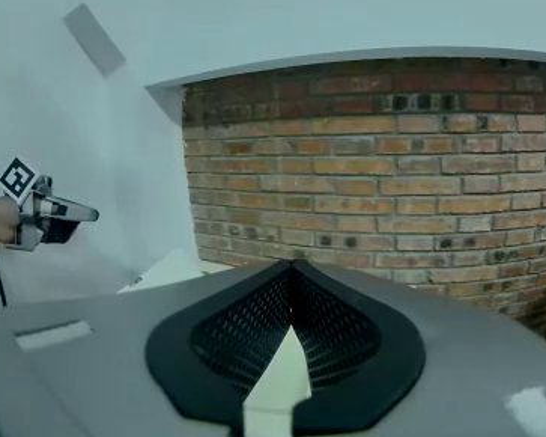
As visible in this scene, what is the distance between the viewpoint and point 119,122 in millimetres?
590

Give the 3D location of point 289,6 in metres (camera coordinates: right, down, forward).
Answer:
(0.027, -0.466, 0.362)

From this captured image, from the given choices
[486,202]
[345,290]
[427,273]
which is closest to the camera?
[345,290]

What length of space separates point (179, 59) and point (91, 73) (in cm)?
30.7

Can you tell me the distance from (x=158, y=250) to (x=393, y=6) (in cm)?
98.6

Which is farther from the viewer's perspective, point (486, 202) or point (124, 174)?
point (124, 174)

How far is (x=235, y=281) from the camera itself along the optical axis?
0.322 feet

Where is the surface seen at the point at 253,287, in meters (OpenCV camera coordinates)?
(-0.008, 0.028, 0.094)

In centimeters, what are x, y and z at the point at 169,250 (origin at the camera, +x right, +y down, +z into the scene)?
(-37.7, 12.9, 82.8)

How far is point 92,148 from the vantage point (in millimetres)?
563

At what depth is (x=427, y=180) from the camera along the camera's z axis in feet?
1.77

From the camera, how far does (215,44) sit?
0.46 m

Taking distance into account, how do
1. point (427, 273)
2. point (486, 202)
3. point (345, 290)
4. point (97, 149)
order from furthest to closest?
point (427, 273) → point (97, 149) → point (486, 202) → point (345, 290)

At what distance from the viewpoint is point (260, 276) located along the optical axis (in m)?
0.10

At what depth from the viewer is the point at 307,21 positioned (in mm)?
366

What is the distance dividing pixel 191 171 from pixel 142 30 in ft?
1.68

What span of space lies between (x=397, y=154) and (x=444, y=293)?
1.623 ft

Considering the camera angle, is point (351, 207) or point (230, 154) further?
point (230, 154)

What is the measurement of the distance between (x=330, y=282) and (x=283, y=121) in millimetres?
613

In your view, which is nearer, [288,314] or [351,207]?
[288,314]

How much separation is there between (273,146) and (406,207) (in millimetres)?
437

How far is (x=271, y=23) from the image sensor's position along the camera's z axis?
15.41 inches

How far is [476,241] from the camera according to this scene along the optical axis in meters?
0.55
